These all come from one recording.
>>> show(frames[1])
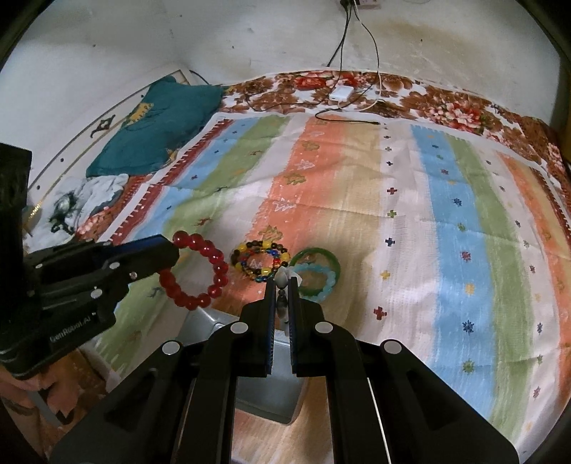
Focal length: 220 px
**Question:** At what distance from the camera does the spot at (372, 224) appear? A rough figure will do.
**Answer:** 336 mm

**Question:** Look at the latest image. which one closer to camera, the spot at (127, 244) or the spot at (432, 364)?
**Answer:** the spot at (127, 244)

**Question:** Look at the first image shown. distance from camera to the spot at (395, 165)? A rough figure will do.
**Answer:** 421 mm

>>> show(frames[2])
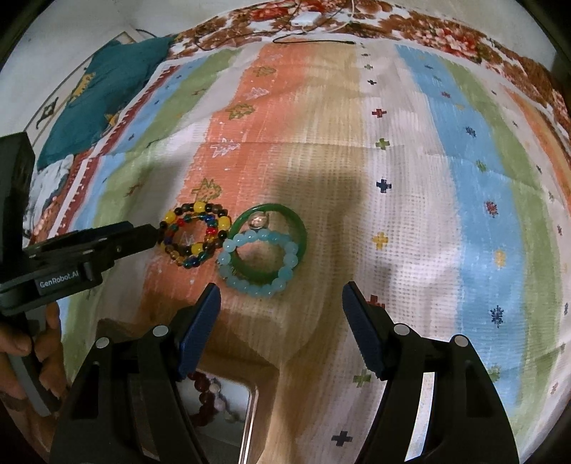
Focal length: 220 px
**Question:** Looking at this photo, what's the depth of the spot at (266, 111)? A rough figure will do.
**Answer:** 271 mm

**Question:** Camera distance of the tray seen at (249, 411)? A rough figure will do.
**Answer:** 88 mm

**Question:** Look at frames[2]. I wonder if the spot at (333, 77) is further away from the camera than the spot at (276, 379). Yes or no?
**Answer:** yes

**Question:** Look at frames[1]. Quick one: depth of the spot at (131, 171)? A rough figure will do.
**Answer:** 585 mm

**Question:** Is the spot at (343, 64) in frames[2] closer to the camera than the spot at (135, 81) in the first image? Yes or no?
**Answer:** yes

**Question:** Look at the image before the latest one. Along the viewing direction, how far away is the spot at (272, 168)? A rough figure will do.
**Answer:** 475 mm

